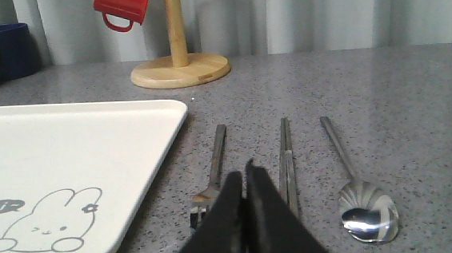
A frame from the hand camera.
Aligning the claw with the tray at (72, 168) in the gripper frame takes 15.3 cm to the left and 11.6 cm down.
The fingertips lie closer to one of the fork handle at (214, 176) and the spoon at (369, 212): the spoon.
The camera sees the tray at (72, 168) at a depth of 35.1 cm.
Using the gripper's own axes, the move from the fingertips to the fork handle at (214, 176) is 2.5 cm to the left, 10.6 cm down and 17.7 cm forward.
